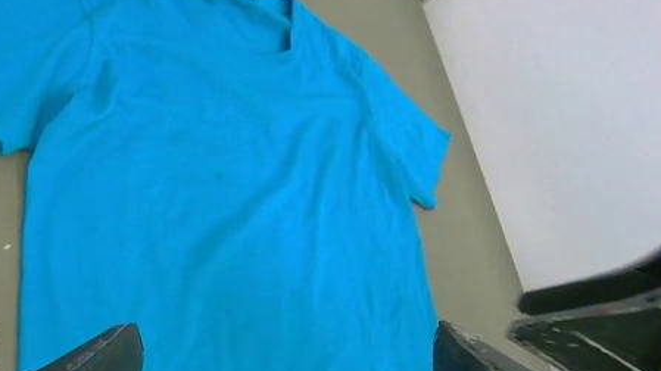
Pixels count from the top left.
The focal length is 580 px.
left/right shift for the blue cloth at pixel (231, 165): left by 5 centimeters
camera range to the blue cloth: 54 centimeters
